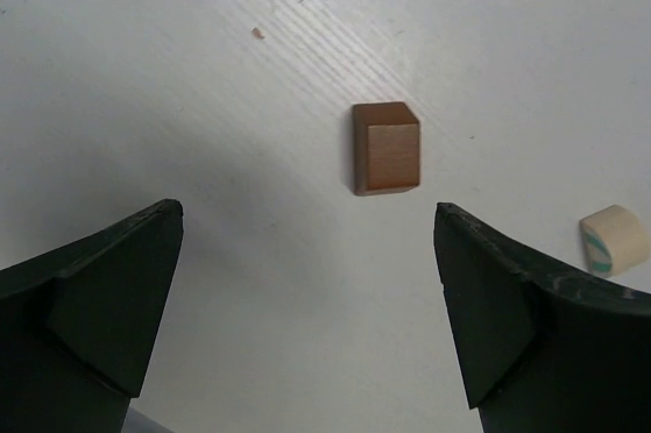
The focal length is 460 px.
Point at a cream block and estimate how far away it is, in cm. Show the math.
Location: (615, 239)
Opposite edges: (601, 210), (626, 270)
Apparent size = sqrt((626 - 601)**2 + (270 - 210)**2) = 65 px
Real size ~ 4.0 cm
Depth = focal length * real size / apparent size = 460 * 4.0 / 65 = 28.3 cm
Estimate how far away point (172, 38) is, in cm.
22.9
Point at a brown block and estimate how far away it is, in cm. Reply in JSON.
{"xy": [384, 147], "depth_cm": 23.7}
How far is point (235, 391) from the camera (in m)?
0.27
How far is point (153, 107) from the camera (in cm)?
23.3
